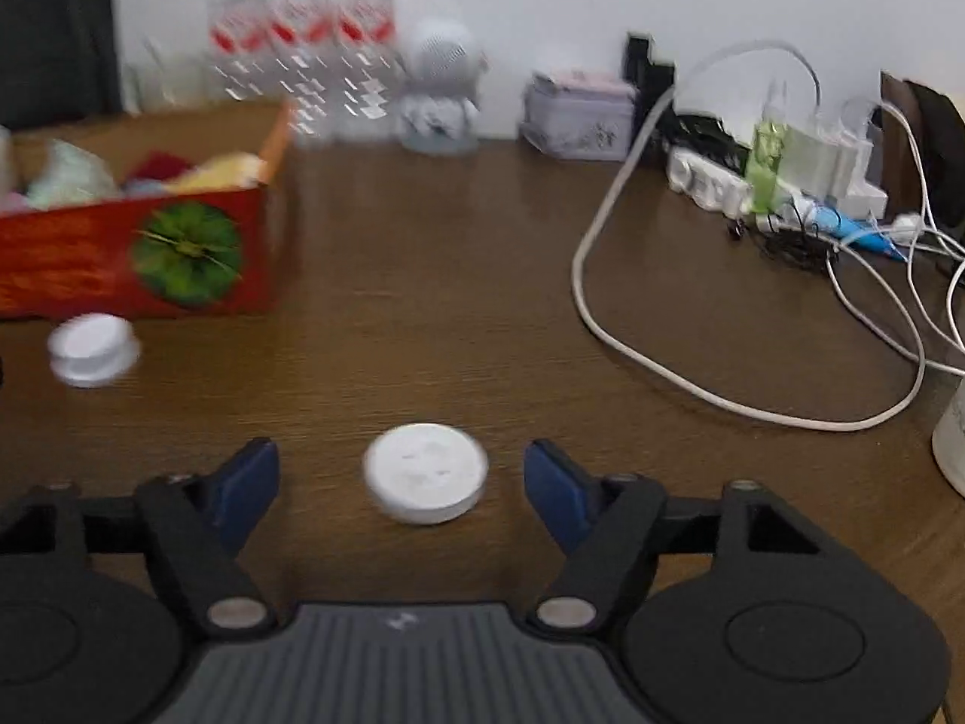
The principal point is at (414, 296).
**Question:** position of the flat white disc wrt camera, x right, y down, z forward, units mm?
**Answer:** [7, 54, 183]

